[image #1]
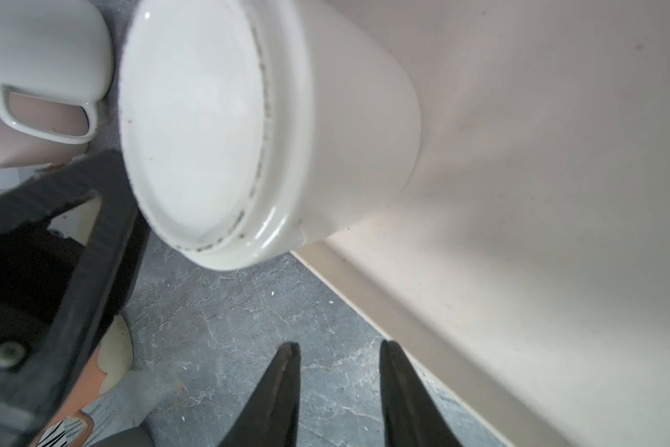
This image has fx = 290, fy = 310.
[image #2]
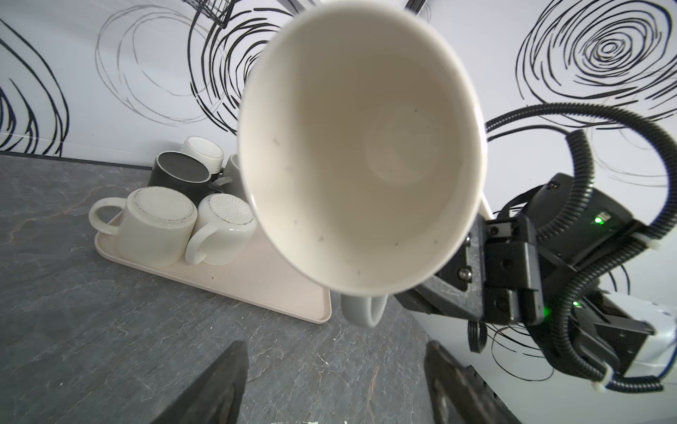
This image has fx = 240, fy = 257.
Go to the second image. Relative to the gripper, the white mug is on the left.
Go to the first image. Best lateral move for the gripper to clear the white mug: right.
